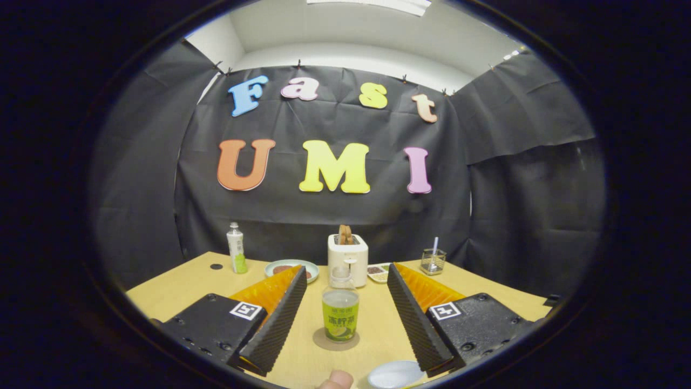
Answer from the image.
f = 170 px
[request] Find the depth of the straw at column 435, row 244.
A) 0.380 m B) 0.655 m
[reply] B)
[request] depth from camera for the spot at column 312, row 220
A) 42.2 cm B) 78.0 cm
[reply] B)
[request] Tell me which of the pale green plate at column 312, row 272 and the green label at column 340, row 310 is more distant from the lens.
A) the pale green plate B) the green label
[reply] A)
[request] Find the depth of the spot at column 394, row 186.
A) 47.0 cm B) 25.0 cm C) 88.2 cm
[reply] C)
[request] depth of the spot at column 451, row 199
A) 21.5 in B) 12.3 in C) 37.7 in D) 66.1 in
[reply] C)
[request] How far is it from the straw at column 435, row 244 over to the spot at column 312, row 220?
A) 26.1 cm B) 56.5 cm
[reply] B)
